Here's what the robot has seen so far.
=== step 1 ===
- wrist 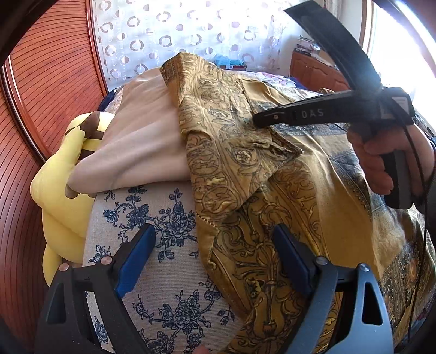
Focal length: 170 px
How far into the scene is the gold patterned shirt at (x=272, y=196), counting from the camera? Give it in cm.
13.0 centimeters
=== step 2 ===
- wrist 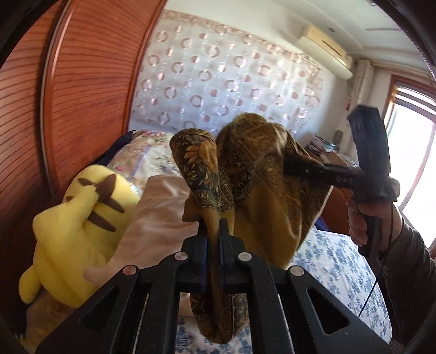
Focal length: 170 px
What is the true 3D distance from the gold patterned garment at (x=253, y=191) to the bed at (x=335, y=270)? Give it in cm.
37.9 centimeters
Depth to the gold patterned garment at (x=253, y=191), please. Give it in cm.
14.3 centimeters
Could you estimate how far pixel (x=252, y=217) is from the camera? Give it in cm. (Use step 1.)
12.0 centimeters
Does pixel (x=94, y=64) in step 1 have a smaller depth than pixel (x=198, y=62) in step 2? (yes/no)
yes
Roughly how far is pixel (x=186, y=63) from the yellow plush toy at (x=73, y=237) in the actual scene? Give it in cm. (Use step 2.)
191.4 centimeters
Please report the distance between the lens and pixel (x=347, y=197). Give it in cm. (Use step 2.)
128.3 centimeters
